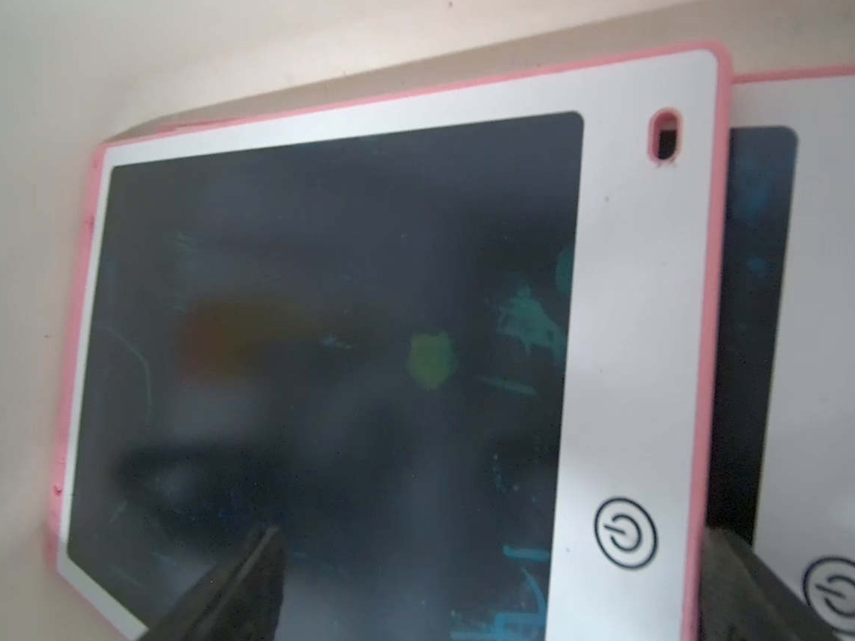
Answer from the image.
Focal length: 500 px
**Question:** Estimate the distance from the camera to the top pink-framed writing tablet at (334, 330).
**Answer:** 5.6 in.

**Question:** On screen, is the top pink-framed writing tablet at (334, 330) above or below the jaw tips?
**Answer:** Above.

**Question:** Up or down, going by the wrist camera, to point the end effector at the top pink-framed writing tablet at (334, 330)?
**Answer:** Up.

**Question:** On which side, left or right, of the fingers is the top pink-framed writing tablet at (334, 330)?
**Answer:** Left.

